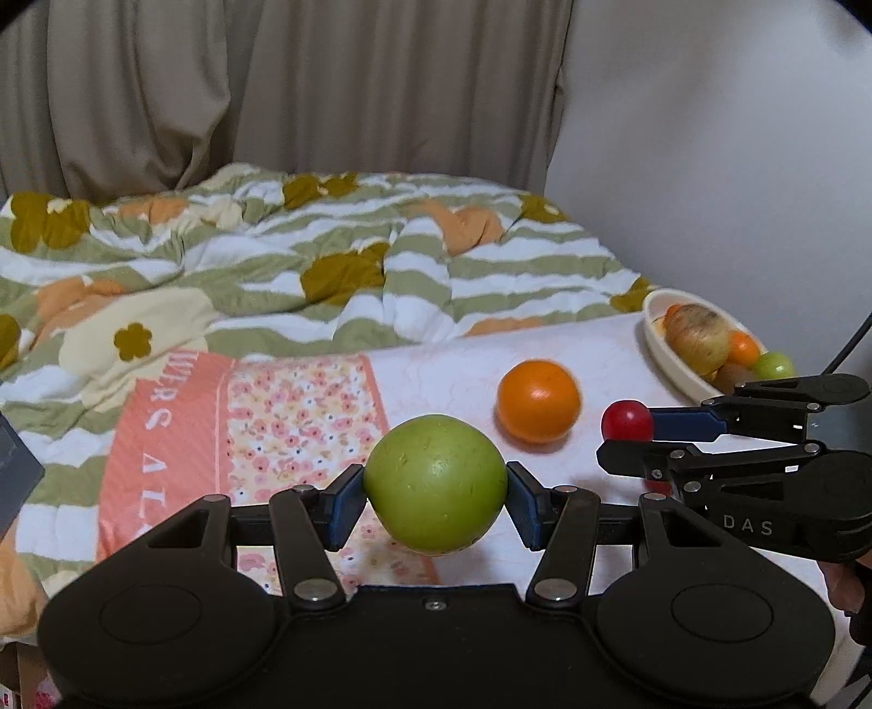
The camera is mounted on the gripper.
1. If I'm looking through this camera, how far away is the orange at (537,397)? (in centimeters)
Estimated at 25.2 centimeters.
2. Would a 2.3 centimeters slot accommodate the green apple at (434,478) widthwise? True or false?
False.
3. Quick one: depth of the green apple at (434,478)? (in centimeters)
Roughly 12.4 centimeters from the viewpoint.
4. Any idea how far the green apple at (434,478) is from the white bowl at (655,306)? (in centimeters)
That's roughly 38.8 centimeters.
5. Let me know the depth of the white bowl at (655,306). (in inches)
Its depth is about 15.9 inches.
